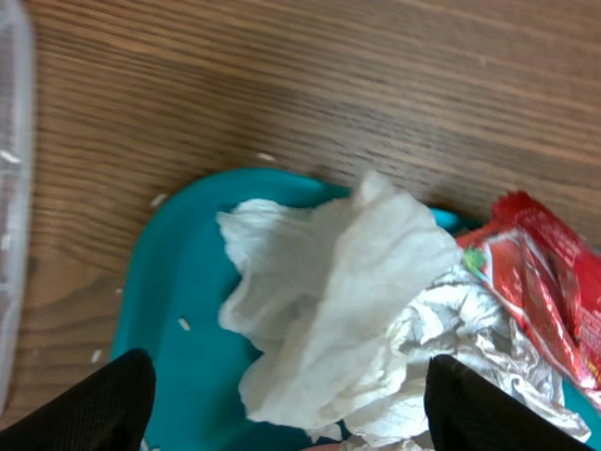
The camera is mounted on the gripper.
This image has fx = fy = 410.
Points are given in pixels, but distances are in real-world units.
Prompt: how far between the point at (38, 78) and the point at (99, 202)
Response: Approx. 5.4 centimeters

Prompt: Could you tell me how far apart the point at (417, 262) and the point at (430, 28) really are?
Response: Approx. 10.3 centimeters

Prompt: What is the depth value of the point at (377, 430)?
Response: Approx. 13.7 centimeters

Prompt: Let me know the depth of the point at (430, 28).
Response: Approx. 16.3 centimeters

Prompt: Please tell me the depth of the point at (38, 78) as seen from the camera.
Response: Approx. 15.8 centimeters

Prompt: Depth reading at the point at (417, 262)?
Response: Approx. 11.5 centimeters

Prompt: quick q: the point at (420, 57) under 24 centimeters from the cam? Write 1 for yes and 0 for no.
Response: 1

